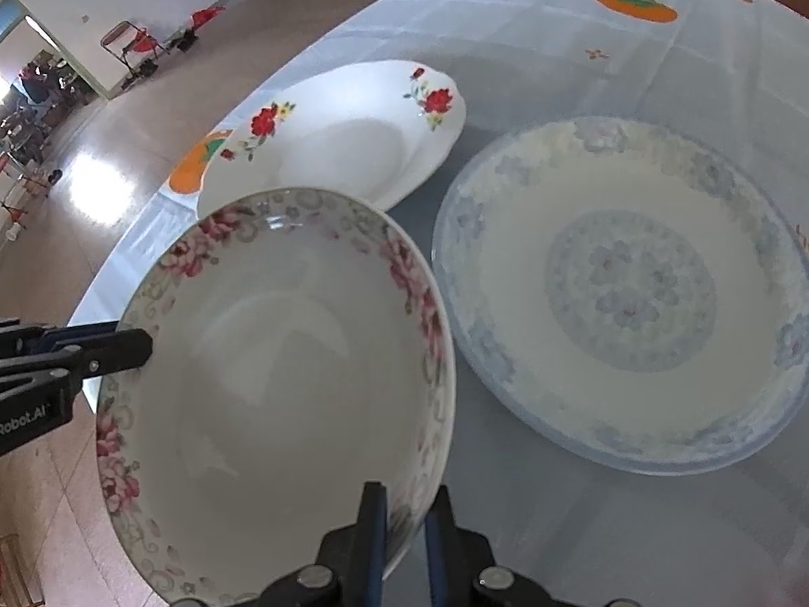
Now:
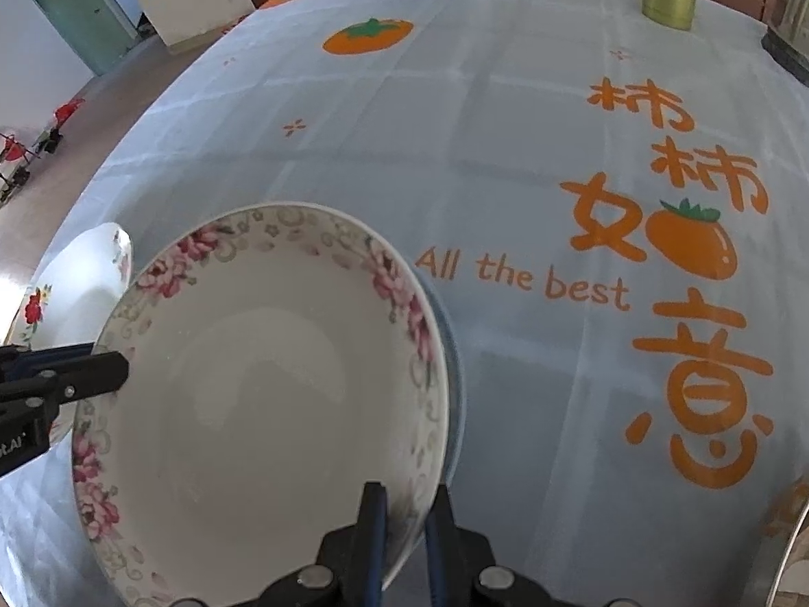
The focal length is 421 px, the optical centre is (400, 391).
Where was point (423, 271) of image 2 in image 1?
[746, 211]
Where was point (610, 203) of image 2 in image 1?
out of view
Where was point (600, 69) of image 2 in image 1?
out of view
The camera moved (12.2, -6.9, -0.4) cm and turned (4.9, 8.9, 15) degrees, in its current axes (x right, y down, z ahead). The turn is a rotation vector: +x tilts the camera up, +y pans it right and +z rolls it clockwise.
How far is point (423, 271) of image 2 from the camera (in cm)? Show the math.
Match in image 1: (746, 211)
Lens distortion: too large to triangulate
Estimated depth ≈ 19.5 cm
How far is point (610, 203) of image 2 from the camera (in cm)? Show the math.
Match in image 1: out of view, so can't triangulate
Estimated depth ≈ 18.6 cm
